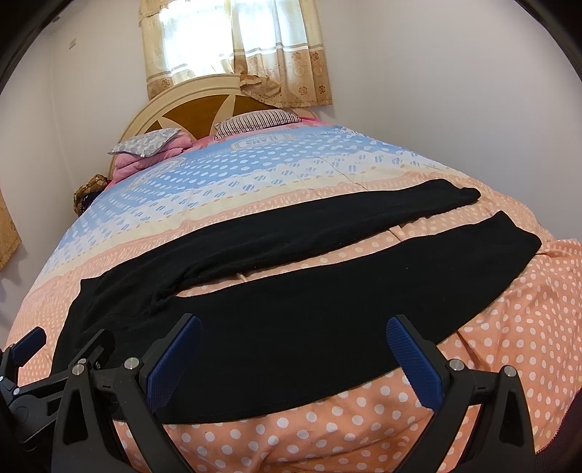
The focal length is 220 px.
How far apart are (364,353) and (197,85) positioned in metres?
1.962

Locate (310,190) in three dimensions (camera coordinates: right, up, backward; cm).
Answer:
(3.4, 12.7, -46.0)

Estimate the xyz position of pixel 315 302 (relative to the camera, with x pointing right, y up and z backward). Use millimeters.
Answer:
(21, -52, -221)

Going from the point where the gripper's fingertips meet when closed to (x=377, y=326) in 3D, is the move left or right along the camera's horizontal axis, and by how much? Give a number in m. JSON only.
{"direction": "right", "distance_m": 0.077}

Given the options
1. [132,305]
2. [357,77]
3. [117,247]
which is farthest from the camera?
[357,77]

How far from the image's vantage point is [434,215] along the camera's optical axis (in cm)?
32.9

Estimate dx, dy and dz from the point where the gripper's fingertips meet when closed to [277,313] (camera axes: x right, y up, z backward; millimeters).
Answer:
(-18, -24, -85)

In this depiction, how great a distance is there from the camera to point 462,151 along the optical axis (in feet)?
2.996

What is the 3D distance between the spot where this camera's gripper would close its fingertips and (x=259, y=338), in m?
0.085

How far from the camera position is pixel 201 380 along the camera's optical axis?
166 millimetres

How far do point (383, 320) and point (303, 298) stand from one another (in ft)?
0.275

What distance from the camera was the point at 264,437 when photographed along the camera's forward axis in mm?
130

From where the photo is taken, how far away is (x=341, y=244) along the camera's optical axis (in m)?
0.291

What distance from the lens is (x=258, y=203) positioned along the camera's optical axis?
450mm

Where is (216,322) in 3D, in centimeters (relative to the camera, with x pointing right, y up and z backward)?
(-7.8, -7.1, -20.8)

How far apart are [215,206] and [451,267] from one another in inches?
18.11

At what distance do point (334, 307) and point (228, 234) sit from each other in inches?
8.17

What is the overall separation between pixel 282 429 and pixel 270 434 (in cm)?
1.0

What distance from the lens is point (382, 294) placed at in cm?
21.9

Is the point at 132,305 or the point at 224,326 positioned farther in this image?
the point at 132,305

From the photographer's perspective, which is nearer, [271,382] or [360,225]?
[271,382]

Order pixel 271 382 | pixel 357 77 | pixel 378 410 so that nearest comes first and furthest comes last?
1. pixel 378 410
2. pixel 271 382
3. pixel 357 77

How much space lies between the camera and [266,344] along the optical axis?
7.47 inches

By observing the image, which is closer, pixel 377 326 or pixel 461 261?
pixel 377 326

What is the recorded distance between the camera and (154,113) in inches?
50.42

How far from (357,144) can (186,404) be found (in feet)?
2.859

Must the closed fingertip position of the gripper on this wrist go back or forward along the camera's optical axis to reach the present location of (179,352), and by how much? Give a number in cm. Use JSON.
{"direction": "back", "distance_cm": 5.2}
